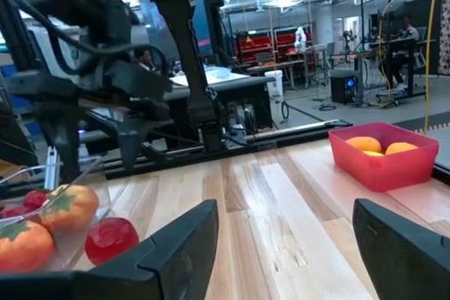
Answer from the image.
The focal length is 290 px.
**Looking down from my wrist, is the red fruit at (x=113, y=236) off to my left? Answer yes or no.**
Yes.

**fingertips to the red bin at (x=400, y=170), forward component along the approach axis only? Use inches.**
13.4 inches.

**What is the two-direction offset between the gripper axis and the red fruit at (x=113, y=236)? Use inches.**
7.9 inches left, then 6.4 inches down.

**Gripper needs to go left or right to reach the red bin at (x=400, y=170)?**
Right.

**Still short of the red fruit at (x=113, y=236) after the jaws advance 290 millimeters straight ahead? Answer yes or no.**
No.

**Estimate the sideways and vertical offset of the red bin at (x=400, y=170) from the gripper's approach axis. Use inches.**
8.4 inches right, then 4.5 inches down.

